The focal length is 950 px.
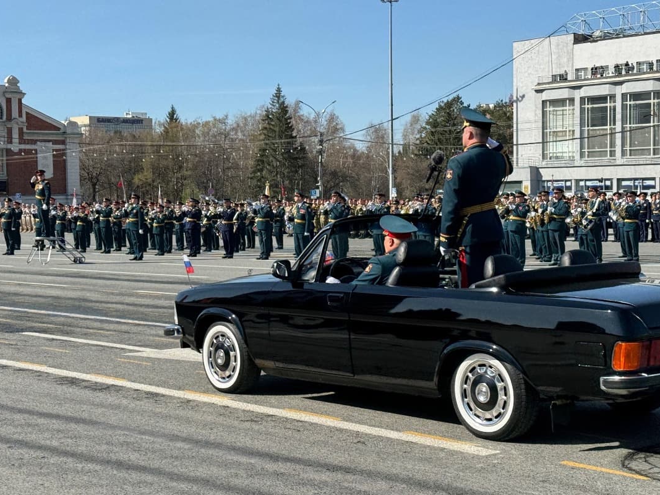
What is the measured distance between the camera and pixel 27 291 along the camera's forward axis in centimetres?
1768

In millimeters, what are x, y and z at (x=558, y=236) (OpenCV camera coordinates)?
(5861, -278, 24360)

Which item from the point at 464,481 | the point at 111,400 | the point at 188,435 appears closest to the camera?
the point at 464,481

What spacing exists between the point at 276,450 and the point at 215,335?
1.98m

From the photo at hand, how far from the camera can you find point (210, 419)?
22.3 feet

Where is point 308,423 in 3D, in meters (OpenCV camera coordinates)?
(-0.15, 1.23, 6.66)

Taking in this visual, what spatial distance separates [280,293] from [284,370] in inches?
22.9

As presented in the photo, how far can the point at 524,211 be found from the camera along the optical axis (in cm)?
2466

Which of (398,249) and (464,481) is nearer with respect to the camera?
(464,481)

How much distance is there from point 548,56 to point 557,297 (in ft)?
238

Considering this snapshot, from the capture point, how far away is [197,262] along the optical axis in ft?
86.9

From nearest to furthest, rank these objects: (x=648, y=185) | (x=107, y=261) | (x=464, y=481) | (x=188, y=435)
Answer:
(x=464, y=481)
(x=188, y=435)
(x=107, y=261)
(x=648, y=185)

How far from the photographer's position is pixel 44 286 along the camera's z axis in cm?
1882

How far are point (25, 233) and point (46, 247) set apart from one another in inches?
1077

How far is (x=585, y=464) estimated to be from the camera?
5430mm

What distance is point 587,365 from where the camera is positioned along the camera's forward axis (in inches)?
211

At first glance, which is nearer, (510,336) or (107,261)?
(510,336)

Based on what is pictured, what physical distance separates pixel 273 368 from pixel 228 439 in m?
1.14

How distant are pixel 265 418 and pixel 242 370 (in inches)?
30.9

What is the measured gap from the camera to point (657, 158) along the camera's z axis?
6613 centimetres

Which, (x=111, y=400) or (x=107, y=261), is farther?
(x=107, y=261)

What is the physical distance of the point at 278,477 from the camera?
5.31 metres

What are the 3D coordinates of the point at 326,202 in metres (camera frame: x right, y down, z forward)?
(-0.13, -1.59, 33.92)
